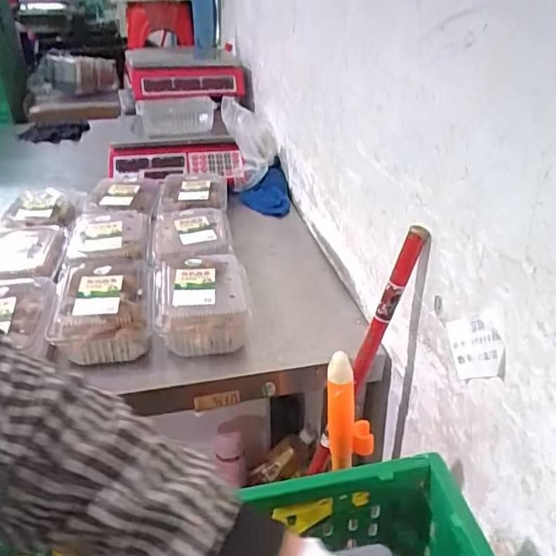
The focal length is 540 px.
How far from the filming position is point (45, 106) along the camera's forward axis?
8.363 ft

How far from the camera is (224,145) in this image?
1.163m

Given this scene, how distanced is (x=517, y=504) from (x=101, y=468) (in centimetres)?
38.8

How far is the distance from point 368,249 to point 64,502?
0.565 m

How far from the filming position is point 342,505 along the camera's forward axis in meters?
0.436

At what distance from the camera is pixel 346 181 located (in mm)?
835

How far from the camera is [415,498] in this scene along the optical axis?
1.433 feet

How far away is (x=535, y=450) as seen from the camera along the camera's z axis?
0.458m

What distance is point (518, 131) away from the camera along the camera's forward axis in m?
0.438

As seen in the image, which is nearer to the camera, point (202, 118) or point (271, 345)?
point (271, 345)

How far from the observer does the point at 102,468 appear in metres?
0.299

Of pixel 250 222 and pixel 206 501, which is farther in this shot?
pixel 250 222

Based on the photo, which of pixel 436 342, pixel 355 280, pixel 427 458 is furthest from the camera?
pixel 355 280

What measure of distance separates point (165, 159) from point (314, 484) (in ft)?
3.138

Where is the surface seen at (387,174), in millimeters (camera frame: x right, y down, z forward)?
(140, -132, 686)

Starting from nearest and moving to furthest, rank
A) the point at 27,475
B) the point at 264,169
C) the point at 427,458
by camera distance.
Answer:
the point at 27,475
the point at 427,458
the point at 264,169

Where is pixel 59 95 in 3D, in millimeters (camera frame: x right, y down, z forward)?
(-1007, -839, 2483)

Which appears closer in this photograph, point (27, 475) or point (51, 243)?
point (27, 475)

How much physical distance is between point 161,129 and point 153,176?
0.504ft

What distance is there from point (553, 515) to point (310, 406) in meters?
0.760

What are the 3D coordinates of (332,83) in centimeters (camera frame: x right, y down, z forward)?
(8.7, -31.0, 86.0)

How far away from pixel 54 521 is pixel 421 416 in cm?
47.8

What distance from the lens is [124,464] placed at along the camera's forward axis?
0.303 m
